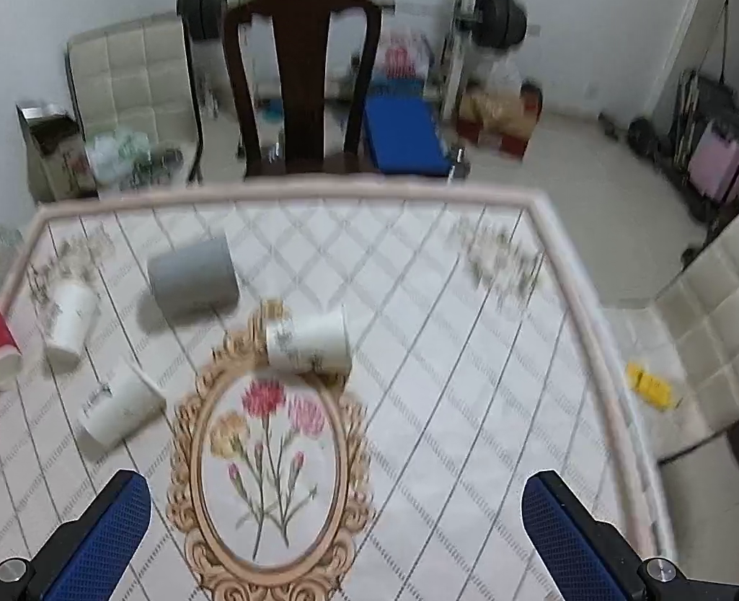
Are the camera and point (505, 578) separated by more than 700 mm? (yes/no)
No
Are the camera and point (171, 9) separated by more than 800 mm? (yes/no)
Yes
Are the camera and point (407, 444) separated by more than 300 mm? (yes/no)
Yes
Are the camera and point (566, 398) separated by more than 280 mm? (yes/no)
Yes
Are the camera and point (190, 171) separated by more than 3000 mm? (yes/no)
No
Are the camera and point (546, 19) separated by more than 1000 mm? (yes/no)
Yes
